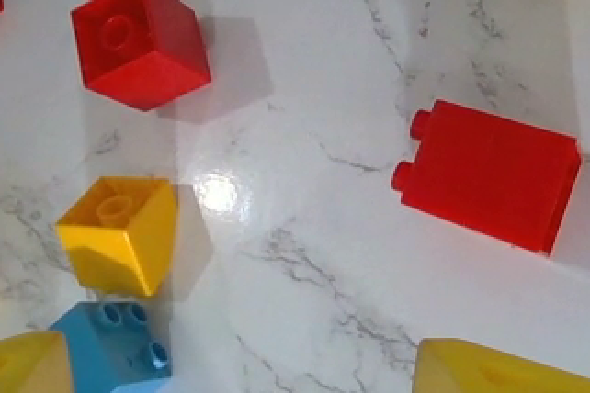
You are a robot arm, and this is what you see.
Prompt: Cropping away the half of the image without the blue lego seen at (118, 362), which half would be kept, left or right?
Response: left

Prompt: If the blue lego seen at (118, 362) tows the red lego seen at (493, 175) behind it, which way is the pair heading in the image, right or left?
Response: left

Prompt: If the two vertical halves of the frame changed places, would the red lego seen at (493, 175) be found to the left of the centre line?
Response: yes

